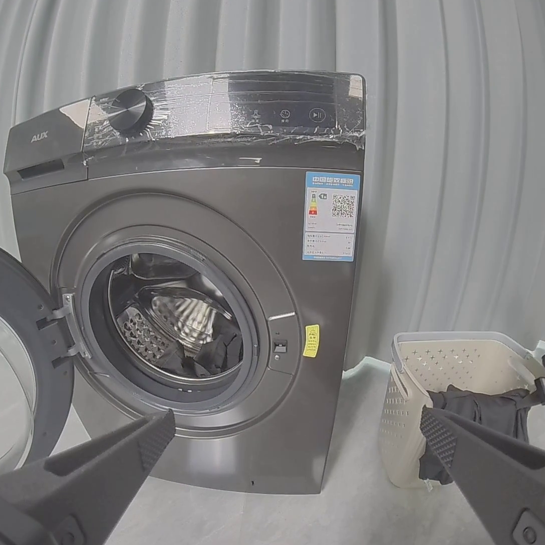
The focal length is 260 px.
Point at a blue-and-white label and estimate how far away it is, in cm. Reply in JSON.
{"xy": [330, 211], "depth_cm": 31.3}
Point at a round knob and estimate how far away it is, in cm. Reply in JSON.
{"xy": [133, 115], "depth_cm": 25.7}
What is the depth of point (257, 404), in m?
0.425
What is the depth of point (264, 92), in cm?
26.6
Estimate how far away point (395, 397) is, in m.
0.566
